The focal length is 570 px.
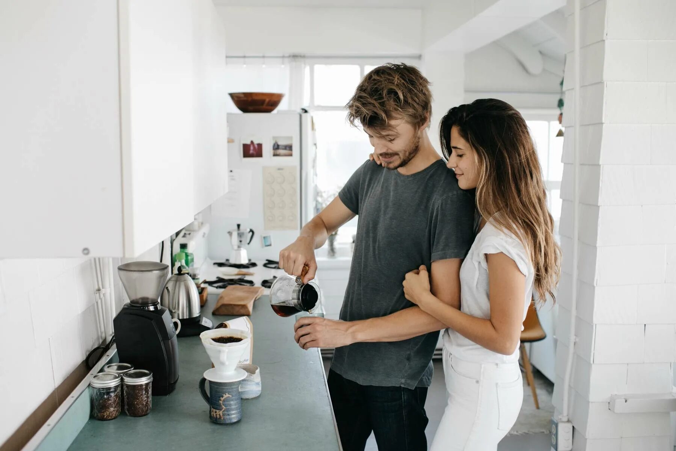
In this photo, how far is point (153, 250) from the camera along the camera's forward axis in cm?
261

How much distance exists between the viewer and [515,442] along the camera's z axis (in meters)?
3.23

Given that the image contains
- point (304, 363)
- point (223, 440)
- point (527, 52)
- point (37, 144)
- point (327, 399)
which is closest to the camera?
point (37, 144)

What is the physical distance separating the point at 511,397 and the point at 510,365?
3.3 inches

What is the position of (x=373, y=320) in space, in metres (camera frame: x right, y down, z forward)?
(0.10, 0.27, 1.63)

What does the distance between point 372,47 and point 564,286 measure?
9.97ft

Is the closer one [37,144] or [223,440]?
[37,144]

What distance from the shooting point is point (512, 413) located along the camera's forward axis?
157 cm

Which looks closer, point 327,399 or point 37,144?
point 37,144

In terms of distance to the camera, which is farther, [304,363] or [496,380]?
[304,363]

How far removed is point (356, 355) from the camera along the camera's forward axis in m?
1.78

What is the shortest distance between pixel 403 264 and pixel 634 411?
1263 millimetres

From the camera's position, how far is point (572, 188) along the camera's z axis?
2334 mm

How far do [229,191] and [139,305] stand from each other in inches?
104

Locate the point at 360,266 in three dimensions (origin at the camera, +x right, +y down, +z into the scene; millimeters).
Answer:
(71, 130, 1826)

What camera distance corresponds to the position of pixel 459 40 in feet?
13.8

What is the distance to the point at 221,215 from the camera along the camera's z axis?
14.0 feet

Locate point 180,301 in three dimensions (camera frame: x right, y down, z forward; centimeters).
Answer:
(-61, 30, 224)

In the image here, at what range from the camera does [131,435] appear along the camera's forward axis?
56.7 inches

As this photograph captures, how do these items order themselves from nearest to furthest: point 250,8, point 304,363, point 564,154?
point 304,363
point 564,154
point 250,8

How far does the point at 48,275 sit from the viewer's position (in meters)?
1.47

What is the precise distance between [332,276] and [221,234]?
1091 mm

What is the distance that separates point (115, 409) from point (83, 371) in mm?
252
